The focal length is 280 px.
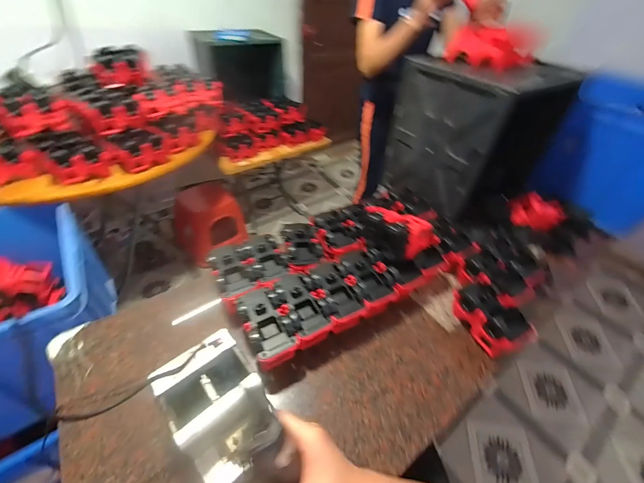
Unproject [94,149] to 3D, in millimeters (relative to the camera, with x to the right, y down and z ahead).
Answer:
(-694, -280, 856)

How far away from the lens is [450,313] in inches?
27.60

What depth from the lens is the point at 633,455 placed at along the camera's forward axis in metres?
1.00

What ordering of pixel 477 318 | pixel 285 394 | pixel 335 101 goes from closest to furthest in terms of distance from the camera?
pixel 285 394, pixel 477 318, pixel 335 101

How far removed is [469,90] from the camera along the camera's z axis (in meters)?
0.74

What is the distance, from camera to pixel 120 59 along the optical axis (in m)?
0.94

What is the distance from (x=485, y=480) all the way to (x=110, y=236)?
226.7 cm

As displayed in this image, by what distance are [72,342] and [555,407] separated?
1.64 metres

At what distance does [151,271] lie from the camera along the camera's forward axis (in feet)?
5.47

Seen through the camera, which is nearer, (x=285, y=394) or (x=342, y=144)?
(x=285, y=394)

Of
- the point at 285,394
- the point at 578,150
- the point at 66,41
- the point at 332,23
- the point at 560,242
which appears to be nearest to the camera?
the point at 285,394

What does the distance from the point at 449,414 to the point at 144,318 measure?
26.68 inches

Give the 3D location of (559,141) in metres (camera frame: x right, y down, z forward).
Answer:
(0.882, -0.371, 1.038)

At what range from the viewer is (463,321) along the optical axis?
0.68 meters

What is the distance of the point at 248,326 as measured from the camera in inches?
21.35

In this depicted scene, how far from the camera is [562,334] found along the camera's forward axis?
1410 millimetres

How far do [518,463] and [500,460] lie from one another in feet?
0.20

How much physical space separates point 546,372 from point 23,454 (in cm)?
188.0

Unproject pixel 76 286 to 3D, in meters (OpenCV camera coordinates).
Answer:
(-0.554, 0.103, 0.634)

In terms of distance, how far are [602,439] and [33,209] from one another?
215.4cm

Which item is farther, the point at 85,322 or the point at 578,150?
the point at 578,150

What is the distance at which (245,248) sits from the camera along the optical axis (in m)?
0.67

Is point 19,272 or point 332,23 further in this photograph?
point 332,23
